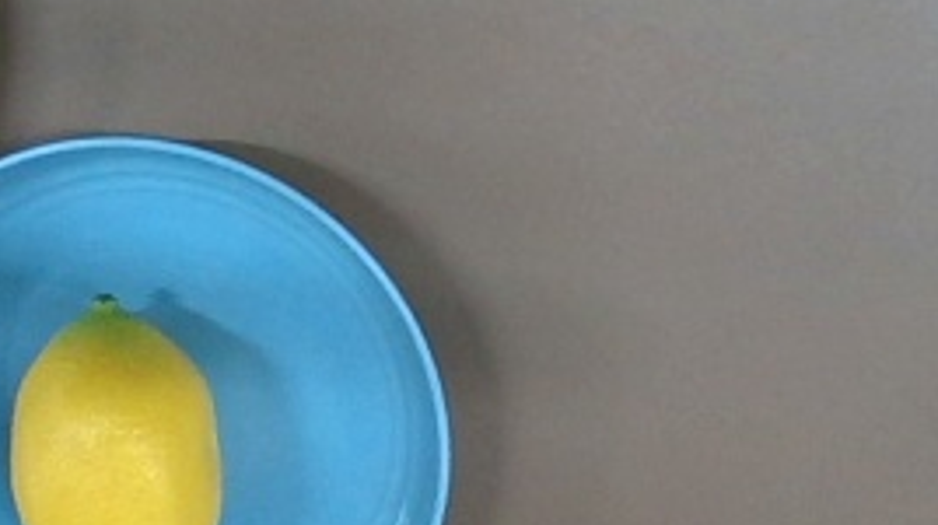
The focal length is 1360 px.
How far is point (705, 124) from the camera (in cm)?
42.1
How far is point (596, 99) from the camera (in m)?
0.42
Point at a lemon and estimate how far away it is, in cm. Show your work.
Position in the image: (113, 456)
Opposite edges: (12, 448), (218, 448)
Size in the image = 218 - 12 = 206 px
Actual size ≈ 5.9 cm
Distance from the camera = focal length × actual size / size in the image = 1360 × 5.9 / 206 = 39.0 cm
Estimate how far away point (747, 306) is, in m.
0.43
